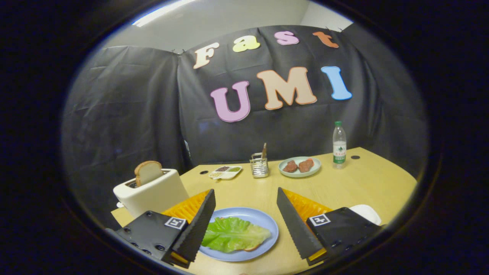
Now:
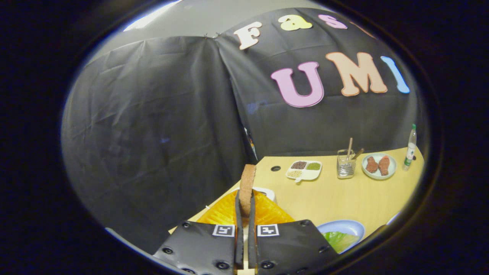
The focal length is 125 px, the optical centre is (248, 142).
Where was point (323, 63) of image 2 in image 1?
[254, 81]
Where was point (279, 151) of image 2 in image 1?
[212, 160]
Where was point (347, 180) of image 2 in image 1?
[261, 178]
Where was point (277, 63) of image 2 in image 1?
[217, 82]
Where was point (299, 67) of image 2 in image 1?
[233, 86]
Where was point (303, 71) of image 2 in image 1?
[235, 89]
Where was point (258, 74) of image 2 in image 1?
[200, 92]
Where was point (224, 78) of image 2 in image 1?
[173, 93]
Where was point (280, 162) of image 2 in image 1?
[210, 168]
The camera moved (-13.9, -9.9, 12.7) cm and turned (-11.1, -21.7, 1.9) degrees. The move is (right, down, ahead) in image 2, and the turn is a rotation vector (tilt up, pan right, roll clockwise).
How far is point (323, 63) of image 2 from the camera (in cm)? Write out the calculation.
In image 1: (254, 81)
Lens distortion: too large to triangulate
Estimated depth ≈ 48.8 cm
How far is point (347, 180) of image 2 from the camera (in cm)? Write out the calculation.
In image 1: (261, 178)
Lens distortion: too large to triangulate
Estimated depth ≈ 37.7 cm
